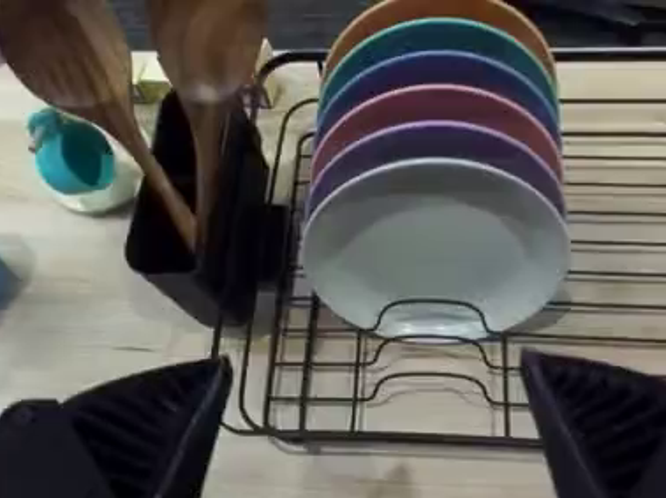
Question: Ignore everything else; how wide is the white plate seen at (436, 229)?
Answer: 6.7 in

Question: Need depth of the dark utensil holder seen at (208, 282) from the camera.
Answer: 16.2 in

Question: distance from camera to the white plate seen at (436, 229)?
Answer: 16.7 in

